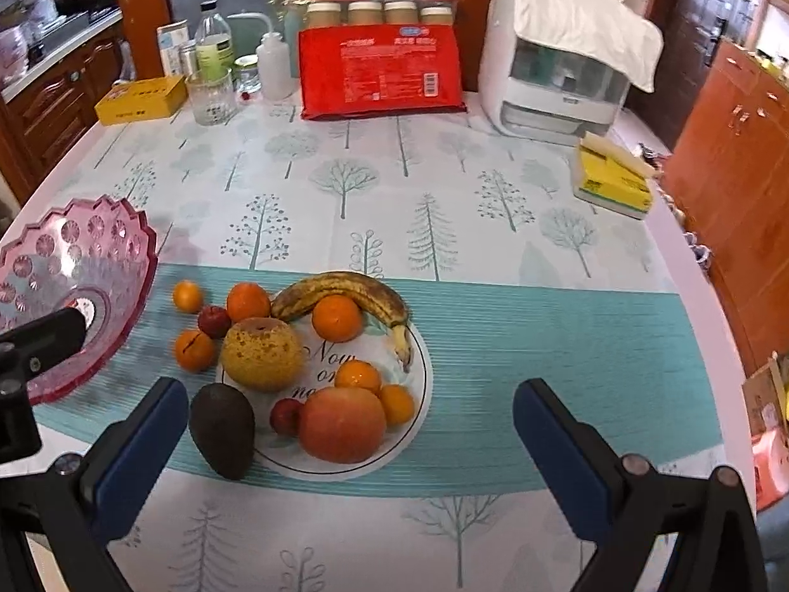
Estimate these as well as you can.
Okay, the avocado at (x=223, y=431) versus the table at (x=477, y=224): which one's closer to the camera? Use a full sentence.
Comparing the avocado at (x=223, y=431) and the table at (x=477, y=224), the smaller distance from the camera belongs to the avocado.
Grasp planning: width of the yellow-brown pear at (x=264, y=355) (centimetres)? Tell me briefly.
The yellow-brown pear at (x=264, y=355) measures 7.3 cm across.
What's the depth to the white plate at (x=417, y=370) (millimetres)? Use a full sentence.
The range from the camera to the white plate at (x=417, y=370) is 360 mm.
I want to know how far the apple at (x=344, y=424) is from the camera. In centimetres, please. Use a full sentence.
The apple at (x=344, y=424) appears at a camera distance of 26.4 cm.
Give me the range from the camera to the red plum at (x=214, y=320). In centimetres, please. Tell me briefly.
The depth of the red plum at (x=214, y=320) is 36.2 cm.
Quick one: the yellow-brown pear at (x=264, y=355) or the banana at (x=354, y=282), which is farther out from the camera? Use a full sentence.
Ranking the banana at (x=354, y=282) and the yellow-brown pear at (x=264, y=355) by depth, the farther comes out as the banana.
